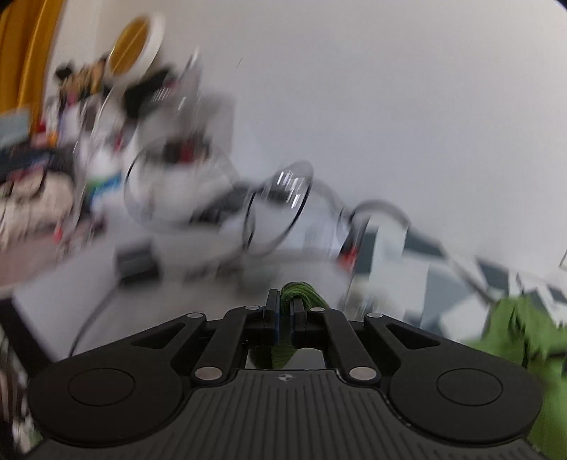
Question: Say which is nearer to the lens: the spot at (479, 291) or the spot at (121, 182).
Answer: the spot at (479, 291)

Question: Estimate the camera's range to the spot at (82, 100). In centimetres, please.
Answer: 49.4cm

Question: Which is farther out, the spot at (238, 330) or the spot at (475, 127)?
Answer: the spot at (475, 127)

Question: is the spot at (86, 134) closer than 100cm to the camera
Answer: yep

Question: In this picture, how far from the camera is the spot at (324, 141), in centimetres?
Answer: 51.0cm

